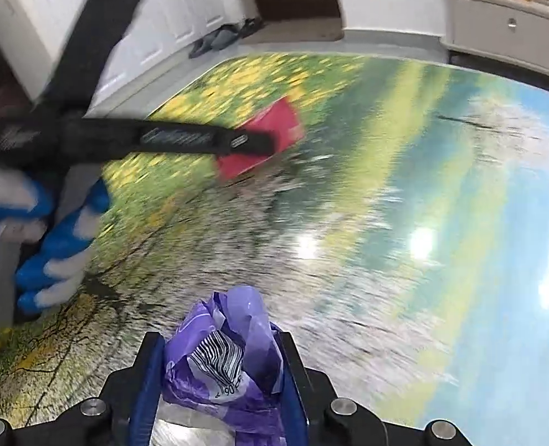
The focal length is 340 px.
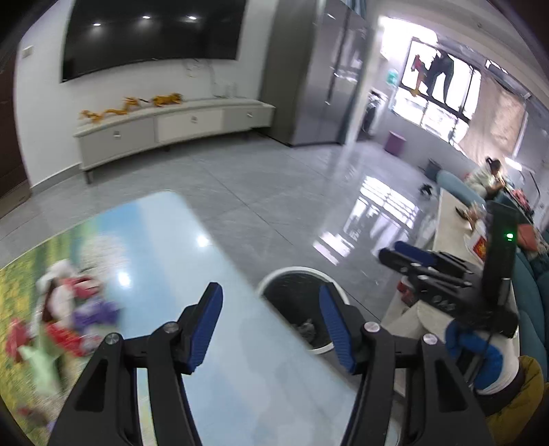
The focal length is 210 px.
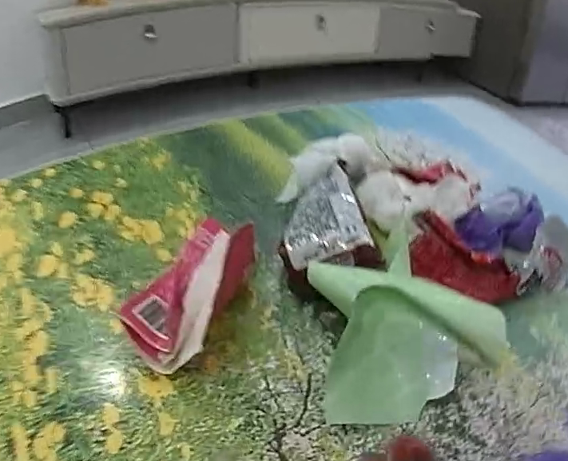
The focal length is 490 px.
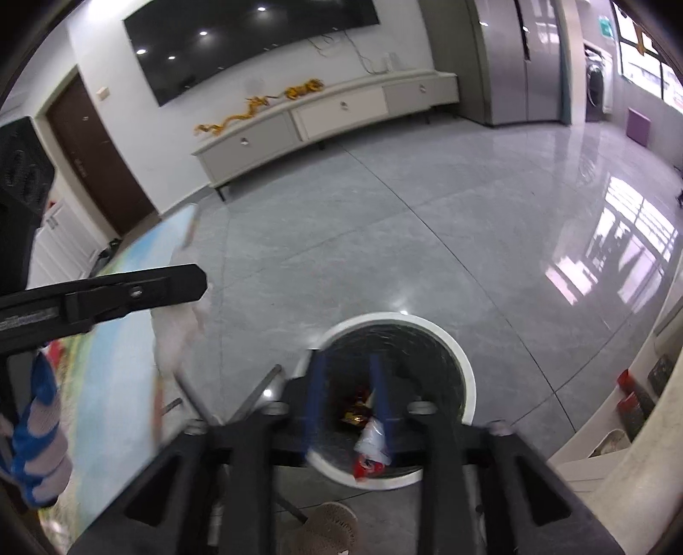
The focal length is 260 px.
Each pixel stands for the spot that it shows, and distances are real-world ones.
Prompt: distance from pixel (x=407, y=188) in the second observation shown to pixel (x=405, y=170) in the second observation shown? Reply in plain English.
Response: 763 mm or so.

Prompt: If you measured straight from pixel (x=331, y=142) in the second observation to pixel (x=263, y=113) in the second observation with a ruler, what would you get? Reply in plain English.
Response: Estimated: 1009 mm.

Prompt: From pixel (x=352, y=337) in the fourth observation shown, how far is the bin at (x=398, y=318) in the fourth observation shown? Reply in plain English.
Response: Somewhere around 79 mm.

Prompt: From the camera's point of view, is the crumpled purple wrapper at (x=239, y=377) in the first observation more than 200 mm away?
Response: No.

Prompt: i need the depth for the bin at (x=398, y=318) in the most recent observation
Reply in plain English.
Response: It's about 378 mm away.

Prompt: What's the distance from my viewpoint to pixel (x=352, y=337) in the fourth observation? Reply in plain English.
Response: It's about 409 mm away.

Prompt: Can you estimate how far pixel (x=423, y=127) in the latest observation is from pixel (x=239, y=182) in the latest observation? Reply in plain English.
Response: Straight line: 1350 mm.

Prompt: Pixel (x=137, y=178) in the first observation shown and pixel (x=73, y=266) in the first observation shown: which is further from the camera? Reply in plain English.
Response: Pixel (x=137, y=178) in the first observation shown sits farther back.

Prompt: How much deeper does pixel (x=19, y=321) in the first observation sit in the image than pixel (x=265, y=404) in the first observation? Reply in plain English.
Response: Roughly 59 mm farther from the camera.

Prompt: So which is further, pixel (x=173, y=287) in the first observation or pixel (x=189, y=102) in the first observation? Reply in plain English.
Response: Pixel (x=189, y=102) in the first observation lies farther out.

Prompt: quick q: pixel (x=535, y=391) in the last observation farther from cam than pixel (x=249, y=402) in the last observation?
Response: No.

